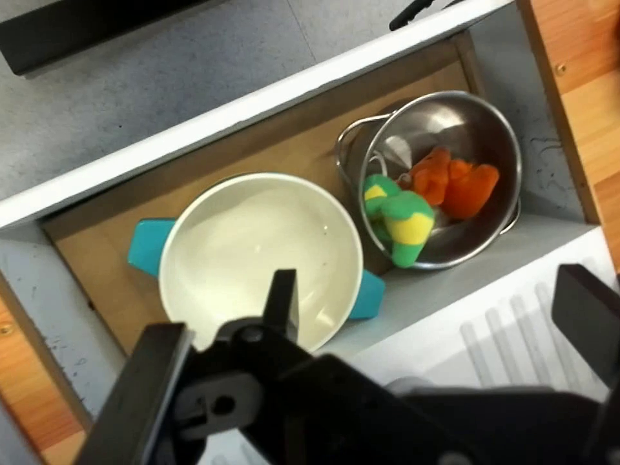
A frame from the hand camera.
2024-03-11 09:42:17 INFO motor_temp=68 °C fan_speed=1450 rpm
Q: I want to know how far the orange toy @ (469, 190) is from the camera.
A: 332 millimeters
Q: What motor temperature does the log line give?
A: The log line gives a motor temperature of 68 °C.
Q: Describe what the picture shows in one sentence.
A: A black gripper hovers over an open drawer-like box holding a cream pot with teal handles and a tilted steel pot with orange and green-and-yellow soft objects in it.
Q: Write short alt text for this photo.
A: Two pots in a shallow box, seen from above past a black robot gripper.
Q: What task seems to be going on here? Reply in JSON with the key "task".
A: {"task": "moving soft toys or pots around in an open drawer"}
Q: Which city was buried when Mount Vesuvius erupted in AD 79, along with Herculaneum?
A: Pompeii was buried along with Herculaneum.
